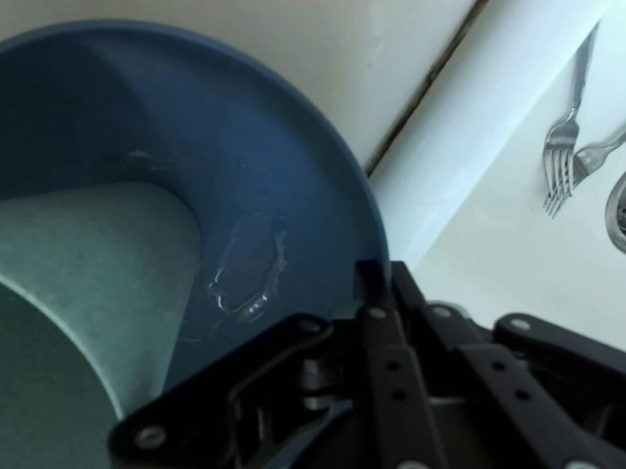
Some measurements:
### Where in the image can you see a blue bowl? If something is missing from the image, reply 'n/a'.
(280,150)

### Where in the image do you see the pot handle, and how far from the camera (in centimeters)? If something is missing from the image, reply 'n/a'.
n/a

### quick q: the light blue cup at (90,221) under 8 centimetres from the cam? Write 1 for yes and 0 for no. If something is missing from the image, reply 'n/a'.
0

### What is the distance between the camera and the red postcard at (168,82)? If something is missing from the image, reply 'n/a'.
n/a

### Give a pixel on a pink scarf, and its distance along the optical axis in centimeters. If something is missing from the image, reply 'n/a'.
n/a

